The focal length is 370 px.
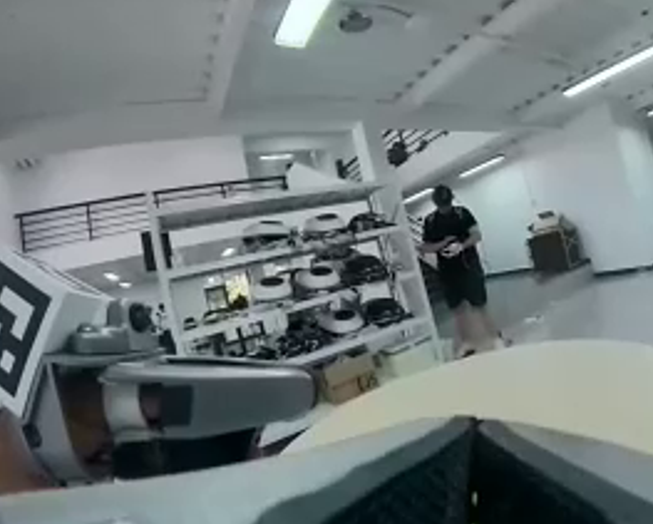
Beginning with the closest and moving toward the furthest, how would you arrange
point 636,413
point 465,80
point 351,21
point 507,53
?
point 636,413
point 351,21
point 507,53
point 465,80

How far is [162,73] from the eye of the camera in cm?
261.8

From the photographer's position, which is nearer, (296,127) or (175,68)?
(175,68)

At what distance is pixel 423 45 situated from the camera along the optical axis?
105.24 inches

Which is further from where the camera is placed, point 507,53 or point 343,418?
point 507,53

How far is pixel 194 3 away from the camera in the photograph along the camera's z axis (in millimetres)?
1980

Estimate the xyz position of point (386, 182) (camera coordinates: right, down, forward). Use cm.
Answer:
(48.6, -68.2, 318.0)

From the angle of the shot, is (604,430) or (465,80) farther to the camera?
(465,80)

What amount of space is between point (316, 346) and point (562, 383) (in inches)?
86.94

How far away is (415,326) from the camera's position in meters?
3.123

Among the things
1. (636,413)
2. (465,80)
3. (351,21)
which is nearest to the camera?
(636,413)

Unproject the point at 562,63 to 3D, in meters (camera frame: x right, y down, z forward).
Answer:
(2.217, -2.050, 2.933)

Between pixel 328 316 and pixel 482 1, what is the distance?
260.4cm

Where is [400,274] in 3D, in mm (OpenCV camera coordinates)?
(575, 101, 2950)

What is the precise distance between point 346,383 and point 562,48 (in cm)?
352.9

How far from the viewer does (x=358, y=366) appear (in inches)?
109.95

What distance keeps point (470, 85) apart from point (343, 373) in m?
2.968

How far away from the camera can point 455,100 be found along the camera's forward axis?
3.731 meters

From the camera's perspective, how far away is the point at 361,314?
305.1 cm

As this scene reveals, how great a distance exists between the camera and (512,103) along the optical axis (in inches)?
153.83

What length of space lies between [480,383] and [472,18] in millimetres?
2655

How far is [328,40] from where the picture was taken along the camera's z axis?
2533 mm

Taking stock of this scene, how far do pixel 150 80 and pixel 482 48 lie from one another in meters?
2.500
